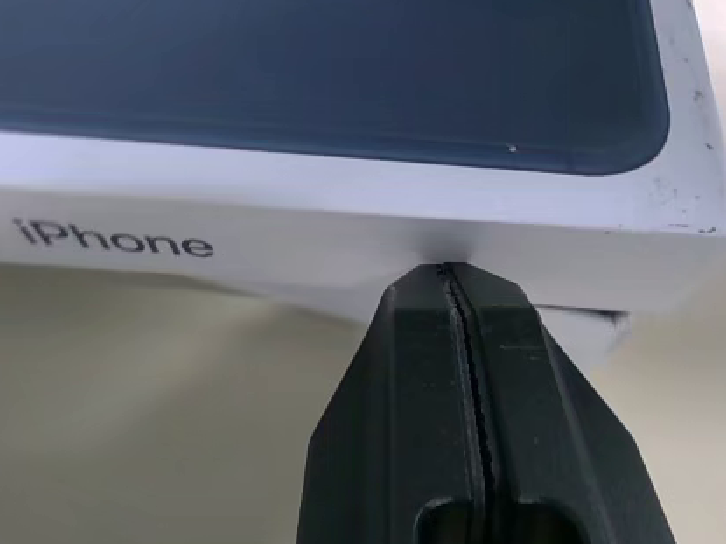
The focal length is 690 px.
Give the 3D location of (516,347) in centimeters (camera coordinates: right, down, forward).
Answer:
(1.6, 0.8, 7.2)

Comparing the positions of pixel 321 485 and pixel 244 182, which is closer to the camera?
pixel 321 485

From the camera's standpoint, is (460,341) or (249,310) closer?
(460,341)

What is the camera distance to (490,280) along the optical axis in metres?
0.089

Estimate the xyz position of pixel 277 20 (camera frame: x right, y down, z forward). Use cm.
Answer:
(-1.3, -3.8, 10.2)

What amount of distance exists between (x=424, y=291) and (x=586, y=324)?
1.33 inches

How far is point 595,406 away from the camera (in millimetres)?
67

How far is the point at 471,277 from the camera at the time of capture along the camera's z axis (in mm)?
89

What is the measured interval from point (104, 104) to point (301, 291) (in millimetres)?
38

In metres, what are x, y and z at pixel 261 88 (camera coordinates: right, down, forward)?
(-0.014, -0.026, 0.095)

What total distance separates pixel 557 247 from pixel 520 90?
0.079 ft

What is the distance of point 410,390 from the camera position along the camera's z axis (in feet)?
0.219

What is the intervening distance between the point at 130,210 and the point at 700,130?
8.0 centimetres

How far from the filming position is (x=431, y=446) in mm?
62

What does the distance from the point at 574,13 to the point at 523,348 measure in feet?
0.201

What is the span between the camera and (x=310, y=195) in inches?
3.49

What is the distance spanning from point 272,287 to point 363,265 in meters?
0.015

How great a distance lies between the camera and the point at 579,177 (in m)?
0.092

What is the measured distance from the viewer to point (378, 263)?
97mm

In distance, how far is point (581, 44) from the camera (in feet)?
0.334

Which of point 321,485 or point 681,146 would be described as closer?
point 321,485
